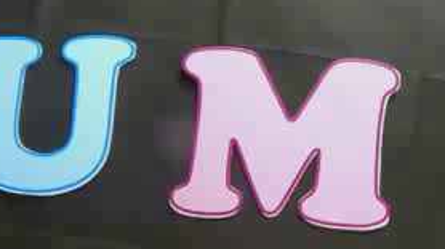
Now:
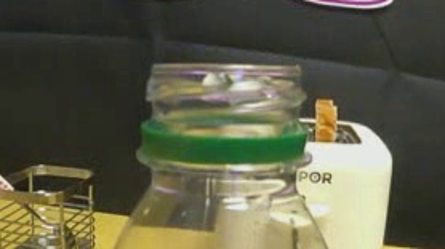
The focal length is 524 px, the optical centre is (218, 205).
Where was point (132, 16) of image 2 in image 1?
[168, 231]
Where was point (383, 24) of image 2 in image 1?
[378, 240]
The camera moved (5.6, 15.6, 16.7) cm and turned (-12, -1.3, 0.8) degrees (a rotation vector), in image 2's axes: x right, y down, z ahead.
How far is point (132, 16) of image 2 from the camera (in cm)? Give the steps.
Match in image 1: (168, 231)
Lens distortion: too large to triangulate
Depth ~ 63.8 cm
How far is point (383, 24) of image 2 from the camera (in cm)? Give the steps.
Match in image 1: (378, 240)
Lens distortion: too large to triangulate
Depth ~ 60.6 cm
